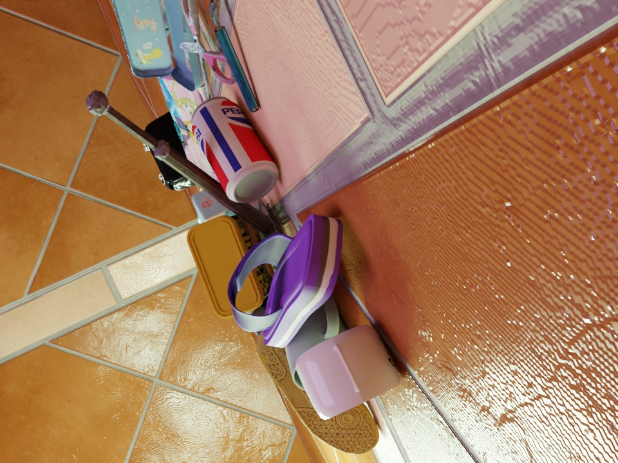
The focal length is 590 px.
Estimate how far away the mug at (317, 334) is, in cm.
73.5
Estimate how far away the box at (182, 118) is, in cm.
102.6
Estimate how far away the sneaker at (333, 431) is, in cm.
87.1
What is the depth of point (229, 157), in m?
0.708
